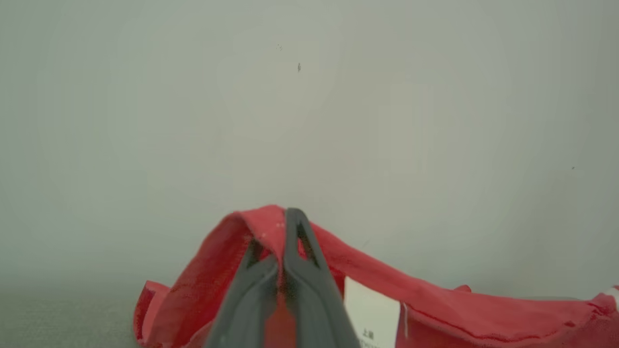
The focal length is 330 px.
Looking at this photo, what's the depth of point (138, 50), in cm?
32.5 cm
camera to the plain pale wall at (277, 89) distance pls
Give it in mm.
396 mm
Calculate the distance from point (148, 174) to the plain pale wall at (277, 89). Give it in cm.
18.2 cm
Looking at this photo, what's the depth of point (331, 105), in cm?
43.1 cm
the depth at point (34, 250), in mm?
342 mm
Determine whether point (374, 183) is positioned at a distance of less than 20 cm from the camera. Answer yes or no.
no
